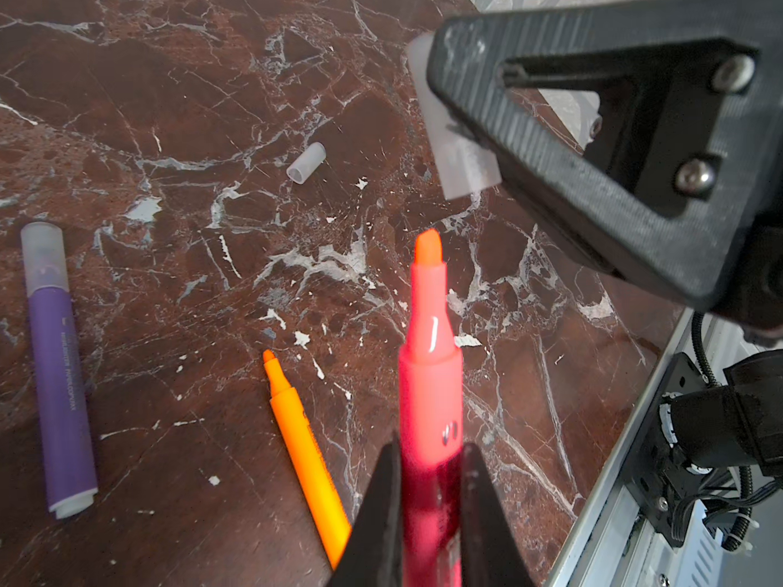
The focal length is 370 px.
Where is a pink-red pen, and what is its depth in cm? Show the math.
Location: (429, 359)
Edge pixels: (399, 408), (461, 408)
Apparent span = 461 - 399 = 62 px
Real span ~ 1.2 cm
Depth = focal length * real span / apparent span = 370 * 1.2 / 62 = 7.2 cm
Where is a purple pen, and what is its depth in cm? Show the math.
Location: (59, 382)
Edge pixels: (42, 222), (74, 514)
Apparent span = sqrt((74 - 42)**2 + (514 - 222)**2) = 294 px
Real span ~ 13.6 cm
Depth = focal length * real span / apparent span = 370 * 13.6 / 294 = 17.1 cm
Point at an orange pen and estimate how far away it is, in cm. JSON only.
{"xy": [318, 488], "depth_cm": 20.3}
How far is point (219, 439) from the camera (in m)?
0.202
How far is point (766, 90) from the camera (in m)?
0.076
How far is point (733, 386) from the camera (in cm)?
32.4
